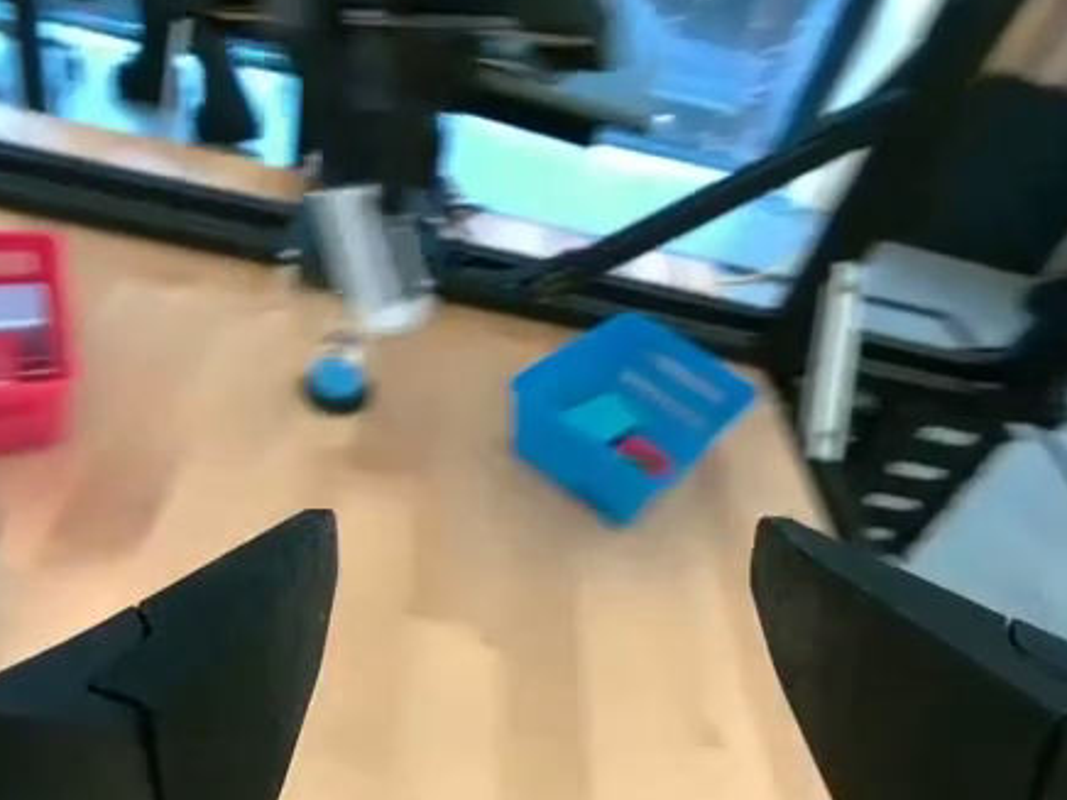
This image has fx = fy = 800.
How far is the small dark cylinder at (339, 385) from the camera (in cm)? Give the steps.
True span ≈ 4.1 cm
Edge pixels: (304, 385), (368, 385)
Span in the image = 368 − 304 = 64 px
Distance = focal length × true span / span in the image = 800 × 4.1 / 64 = 51.2 cm
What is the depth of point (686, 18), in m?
3.19
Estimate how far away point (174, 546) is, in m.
0.41
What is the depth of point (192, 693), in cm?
6.5
